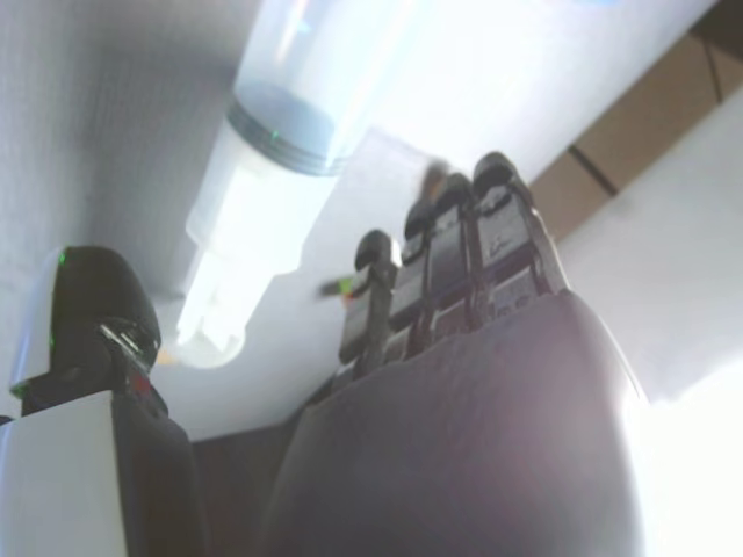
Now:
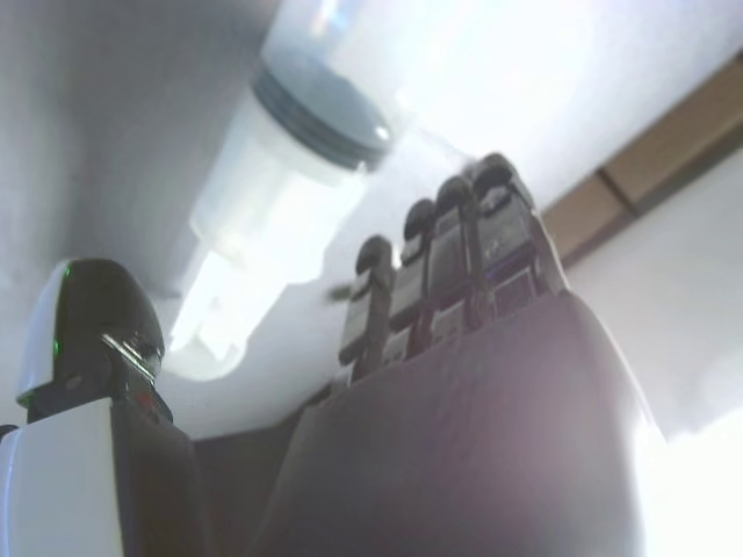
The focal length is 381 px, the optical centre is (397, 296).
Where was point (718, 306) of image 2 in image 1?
[684, 279]
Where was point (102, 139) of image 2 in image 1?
[110, 165]
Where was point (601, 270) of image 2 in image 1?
[577, 254]
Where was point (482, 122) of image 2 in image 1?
[437, 125]
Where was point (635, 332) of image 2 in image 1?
[611, 309]
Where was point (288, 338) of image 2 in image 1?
[286, 333]
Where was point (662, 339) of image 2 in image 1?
[636, 314]
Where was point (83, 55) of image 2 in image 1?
[90, 98]
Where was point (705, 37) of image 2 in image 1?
[638, 32]
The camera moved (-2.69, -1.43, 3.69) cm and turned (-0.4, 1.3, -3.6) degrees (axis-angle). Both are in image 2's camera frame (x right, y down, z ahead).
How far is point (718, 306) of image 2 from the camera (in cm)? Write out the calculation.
Match in image 1: (684, 279)
Lens distortion: small
With the camera's turn undone = (684, 279) rotated by (0.4, -1.3, 3.6) degrees = (671, 294)
Parallax in x = 671 − 718 = -47 px
Pixels from centre = 671 − 397 = 274 px
Depth = (focal length × move right − pixels from centre × move ahead) / parallax = (381 × (-2.69) − 274 × 3.69) / (-47) = (-1024.89 − 1011.06) / (-47) = -2035.95 / (-47) = 43.3 cm
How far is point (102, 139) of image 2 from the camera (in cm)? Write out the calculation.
Match in image 1: (110, 165)
Lens distortion: small
With the camera's turn undone = (110, 165) rotated by (0.4, -1.3, 3.6) degrees = (105, 141)
Parallax in x = 105 − 102 = 3 px, too small to triangulate
Estimated depth ≈ 19.2 cm
